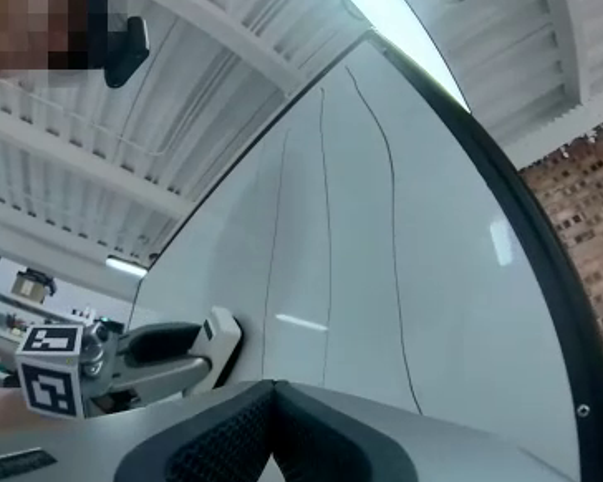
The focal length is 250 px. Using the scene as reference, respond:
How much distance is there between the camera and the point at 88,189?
206.4cm

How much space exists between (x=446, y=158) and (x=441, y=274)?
0.094 meters

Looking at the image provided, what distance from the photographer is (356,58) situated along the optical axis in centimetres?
35.1

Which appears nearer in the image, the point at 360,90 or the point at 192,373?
the point at 192,373

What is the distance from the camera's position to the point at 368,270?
0.200 metres

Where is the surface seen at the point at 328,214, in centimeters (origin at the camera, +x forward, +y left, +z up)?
(26.3, -2.9, 2.8)

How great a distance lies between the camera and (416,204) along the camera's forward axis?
189 mm

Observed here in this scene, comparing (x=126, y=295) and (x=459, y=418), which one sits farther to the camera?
(x=126, y=295)

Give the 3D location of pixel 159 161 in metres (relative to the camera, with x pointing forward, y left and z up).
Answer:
(1.961, 1.244, 0.721)

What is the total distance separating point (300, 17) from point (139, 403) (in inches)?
70.43

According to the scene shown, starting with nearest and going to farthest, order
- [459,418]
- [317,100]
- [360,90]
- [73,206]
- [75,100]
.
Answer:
1. [459,418]
2. [360,90]
3. [317,100]
4. [75,100]
5. [73,206]

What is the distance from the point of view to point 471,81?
1.490m

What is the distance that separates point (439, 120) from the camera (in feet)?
0.648

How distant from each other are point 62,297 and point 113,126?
10.270ft

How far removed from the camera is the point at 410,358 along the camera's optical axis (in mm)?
147

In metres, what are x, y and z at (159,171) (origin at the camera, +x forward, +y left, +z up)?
(2.044, 1.291, 0.654)

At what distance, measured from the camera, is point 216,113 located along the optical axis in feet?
5.481

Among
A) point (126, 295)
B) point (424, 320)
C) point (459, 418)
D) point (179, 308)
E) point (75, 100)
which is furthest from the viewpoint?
point (126, 295)

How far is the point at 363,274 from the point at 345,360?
2.75 inches

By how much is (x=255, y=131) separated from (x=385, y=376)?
1961mm

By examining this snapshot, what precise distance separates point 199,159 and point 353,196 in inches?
82.58

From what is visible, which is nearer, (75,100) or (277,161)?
(277,161)

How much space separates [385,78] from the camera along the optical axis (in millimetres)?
277
